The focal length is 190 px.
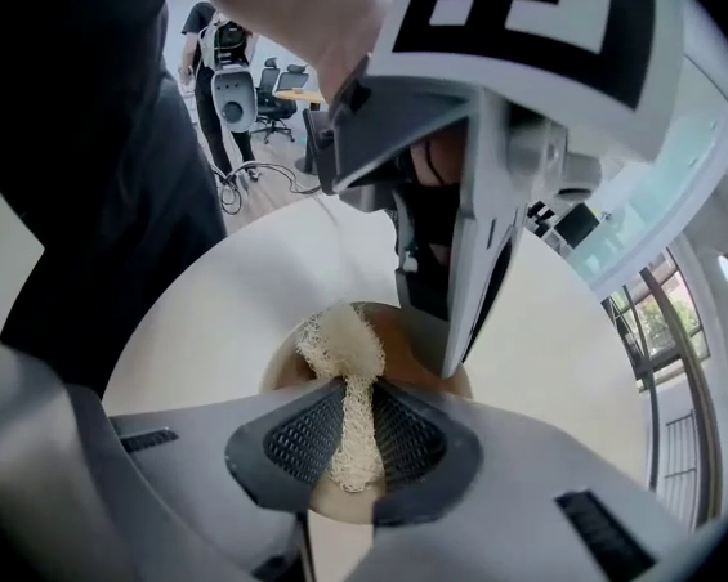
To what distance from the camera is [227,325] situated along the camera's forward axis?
147mm

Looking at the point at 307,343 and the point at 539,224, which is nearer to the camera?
the point at 307,343

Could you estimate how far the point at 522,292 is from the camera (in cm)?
26.0

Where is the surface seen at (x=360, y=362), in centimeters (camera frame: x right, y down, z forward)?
(-0.2, 3.6, 9.5)

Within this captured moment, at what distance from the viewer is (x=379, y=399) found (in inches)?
3.19

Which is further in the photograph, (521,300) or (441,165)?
(521,300)

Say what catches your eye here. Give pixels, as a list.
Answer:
- pale mesh scrubber [342,347]

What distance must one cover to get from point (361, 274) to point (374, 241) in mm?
60

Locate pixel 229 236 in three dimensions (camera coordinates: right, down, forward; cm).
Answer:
(-15.6, -6.2, 19.3)

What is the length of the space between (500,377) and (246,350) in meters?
0.241

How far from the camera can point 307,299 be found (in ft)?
0.587

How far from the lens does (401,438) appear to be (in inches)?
2.51

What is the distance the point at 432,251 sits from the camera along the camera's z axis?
0.319 feet

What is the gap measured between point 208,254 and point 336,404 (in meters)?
0.204

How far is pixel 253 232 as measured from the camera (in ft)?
0.669

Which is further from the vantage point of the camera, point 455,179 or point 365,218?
point 365,218

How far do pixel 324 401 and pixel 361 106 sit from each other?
123mm

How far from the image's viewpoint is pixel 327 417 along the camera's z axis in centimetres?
7.2
